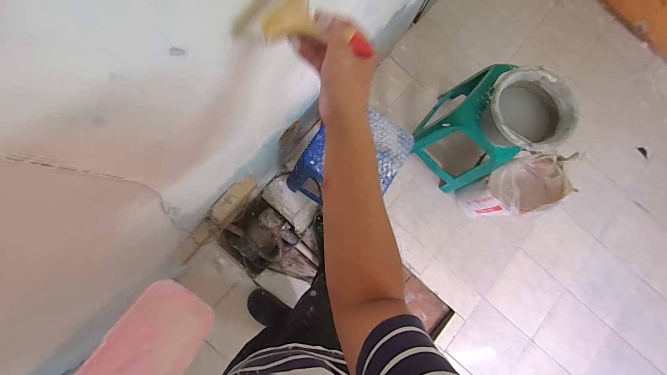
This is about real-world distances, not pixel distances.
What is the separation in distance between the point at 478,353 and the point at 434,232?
56.8 cm

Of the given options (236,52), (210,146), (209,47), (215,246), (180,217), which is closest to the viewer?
(209,47)

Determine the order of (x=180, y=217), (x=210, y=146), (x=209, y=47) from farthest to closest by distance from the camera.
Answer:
1. (x=180, y=217)
2. (x=210, y=146)
3. (x=209, y=47)

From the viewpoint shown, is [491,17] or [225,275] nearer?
[225,275]

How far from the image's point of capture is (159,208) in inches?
25.26

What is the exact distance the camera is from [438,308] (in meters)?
1.440

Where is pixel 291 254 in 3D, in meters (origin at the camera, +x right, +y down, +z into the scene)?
(-0.179, 0.285, 1.342)

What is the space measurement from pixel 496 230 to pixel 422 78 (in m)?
0.784

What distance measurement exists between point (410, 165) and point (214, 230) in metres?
0.837

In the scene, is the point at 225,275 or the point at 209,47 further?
the point at 225,275

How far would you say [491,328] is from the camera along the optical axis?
4.725ft

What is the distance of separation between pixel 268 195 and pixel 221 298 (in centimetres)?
45.7

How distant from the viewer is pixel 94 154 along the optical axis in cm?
37.6

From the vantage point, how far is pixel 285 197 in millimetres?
1381

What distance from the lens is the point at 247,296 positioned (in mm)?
1303

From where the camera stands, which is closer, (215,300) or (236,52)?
(236,52)

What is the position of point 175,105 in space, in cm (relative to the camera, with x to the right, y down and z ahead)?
(-21.7, -11.3, 43.6)

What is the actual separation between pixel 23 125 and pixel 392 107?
4.415ft

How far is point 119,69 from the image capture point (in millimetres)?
325

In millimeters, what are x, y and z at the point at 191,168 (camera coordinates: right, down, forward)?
(-286, -38, 641)

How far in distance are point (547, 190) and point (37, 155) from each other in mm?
1350

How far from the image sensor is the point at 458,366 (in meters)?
1.435

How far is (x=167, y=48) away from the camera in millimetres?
350
